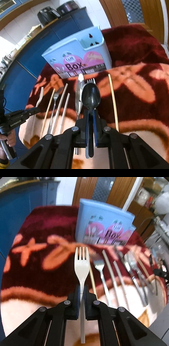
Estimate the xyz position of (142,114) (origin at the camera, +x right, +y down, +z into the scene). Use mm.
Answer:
(103, 51, 122)

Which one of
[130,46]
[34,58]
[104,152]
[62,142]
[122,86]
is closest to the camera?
[62,142]

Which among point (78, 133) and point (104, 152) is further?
point (104, 152)

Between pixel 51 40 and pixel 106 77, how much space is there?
2.587ft

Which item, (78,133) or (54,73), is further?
(54,73)

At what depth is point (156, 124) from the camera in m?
0.096

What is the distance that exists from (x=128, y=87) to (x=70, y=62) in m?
0.163

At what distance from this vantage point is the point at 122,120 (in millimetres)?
135

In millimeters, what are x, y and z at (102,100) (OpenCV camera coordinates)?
(37, 35, 180)

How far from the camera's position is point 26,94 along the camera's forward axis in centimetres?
62.7

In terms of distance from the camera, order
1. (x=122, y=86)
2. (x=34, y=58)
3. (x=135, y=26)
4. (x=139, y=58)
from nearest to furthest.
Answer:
(x=122, y=86) < (x=139, y=58) < (x=135, y=26) < (x=34, y=58)

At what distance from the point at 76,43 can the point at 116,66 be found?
130 millimetres

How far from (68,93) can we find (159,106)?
219 millimetres

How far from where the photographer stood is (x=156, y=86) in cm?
13.2

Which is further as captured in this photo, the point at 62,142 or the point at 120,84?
the point at 120,84

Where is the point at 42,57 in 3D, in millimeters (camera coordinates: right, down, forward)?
(-395, -252, 708)

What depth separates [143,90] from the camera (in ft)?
0.474

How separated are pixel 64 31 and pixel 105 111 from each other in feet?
3.264

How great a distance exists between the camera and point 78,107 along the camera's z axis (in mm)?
190

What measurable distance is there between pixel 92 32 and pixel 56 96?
0.212 metres

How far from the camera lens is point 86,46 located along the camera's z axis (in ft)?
0.815

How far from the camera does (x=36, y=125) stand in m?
0.237

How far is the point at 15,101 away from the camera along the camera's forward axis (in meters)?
0.550
